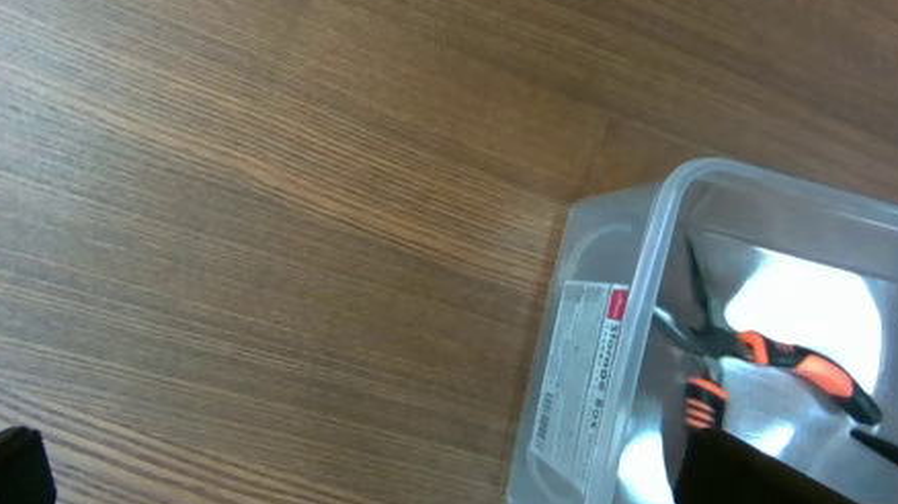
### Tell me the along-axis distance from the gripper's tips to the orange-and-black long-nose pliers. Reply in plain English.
The remaining forward travel before the fingers are even with the orange-and-black long-nose pliers is 8.2 inches.

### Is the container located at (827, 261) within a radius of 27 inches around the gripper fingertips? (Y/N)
Y

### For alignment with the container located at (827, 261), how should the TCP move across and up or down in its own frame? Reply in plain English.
The alignment correction needed for the container located at (827, 261) in the gripper's own frame is 9.9 inches to the right and 4.1 inches down.

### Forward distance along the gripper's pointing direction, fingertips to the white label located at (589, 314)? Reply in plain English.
In the pointing direction, the distance still to close between the jaws and the white label is 6.4 inches.

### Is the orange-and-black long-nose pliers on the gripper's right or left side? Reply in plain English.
To center on the orange-and-black long-nose pliers, the arm must translate right.

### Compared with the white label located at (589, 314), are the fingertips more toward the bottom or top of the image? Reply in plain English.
The fingertips are closer to the bottom edge than the white label located at (589, 314).

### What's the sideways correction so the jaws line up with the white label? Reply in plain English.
To be in line with the white label, the fingertips should slide 3.6 inches to the right.

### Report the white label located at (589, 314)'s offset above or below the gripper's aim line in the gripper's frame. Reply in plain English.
The gripper's vertical error to the white label located at (589, 314), expressed in its own frame, is 3.3 inches down.

